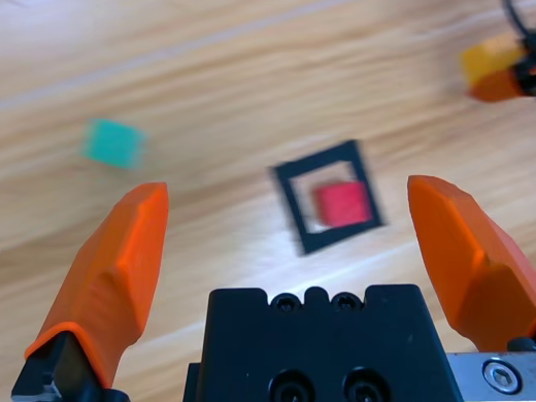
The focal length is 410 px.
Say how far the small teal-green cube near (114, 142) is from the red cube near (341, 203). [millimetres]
235
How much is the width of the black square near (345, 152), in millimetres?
92
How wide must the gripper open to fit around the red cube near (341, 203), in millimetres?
57
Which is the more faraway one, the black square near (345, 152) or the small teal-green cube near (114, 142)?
black square
